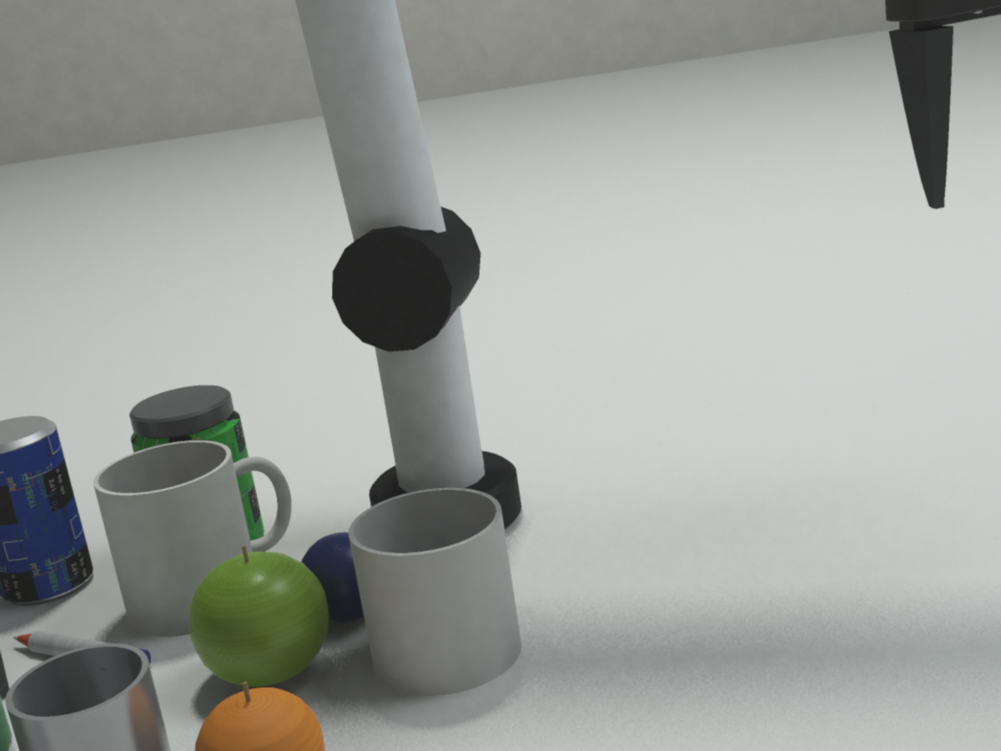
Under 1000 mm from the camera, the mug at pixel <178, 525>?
yes
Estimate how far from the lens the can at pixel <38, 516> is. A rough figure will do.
around 898 mm
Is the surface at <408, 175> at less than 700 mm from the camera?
no
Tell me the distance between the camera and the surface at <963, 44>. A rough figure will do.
around 3288 mm
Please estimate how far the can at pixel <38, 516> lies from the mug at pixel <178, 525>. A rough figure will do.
around 138 mm
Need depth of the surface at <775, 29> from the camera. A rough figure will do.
around 3845 mm
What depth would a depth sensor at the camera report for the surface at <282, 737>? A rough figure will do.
around 627 mm
